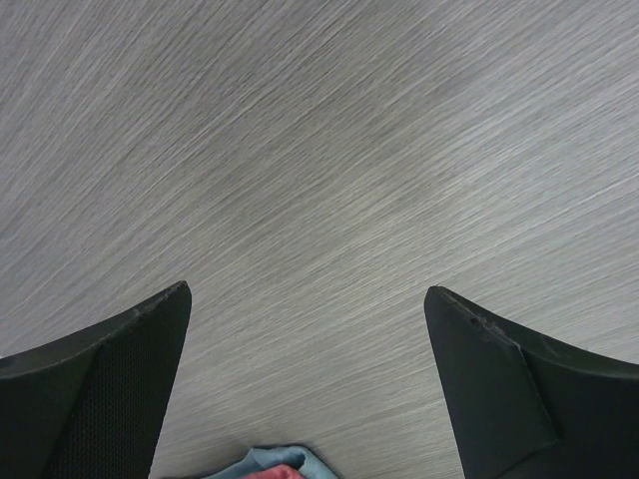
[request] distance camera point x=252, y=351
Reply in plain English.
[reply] Somewhere near 13.0 inches.
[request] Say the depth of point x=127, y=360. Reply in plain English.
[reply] About 3.8 inches.
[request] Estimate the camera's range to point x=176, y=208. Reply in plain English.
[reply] Roughly 11.0 inches.
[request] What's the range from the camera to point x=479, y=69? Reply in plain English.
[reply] Roughly 8.1 inches.
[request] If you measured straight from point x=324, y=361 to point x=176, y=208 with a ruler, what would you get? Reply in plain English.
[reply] Around 6.6 inches, point to point.
